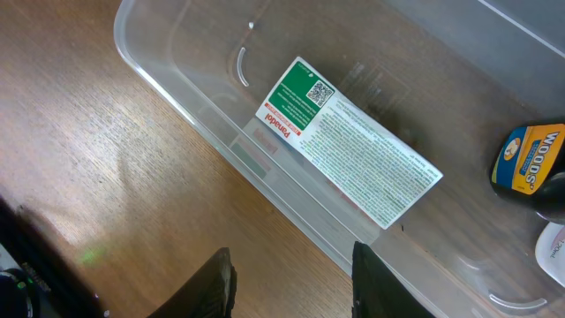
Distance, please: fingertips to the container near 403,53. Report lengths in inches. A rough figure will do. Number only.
7

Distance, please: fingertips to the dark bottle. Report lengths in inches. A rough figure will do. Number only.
5

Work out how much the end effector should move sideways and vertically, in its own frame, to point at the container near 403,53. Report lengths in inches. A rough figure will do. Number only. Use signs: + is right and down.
3, -2

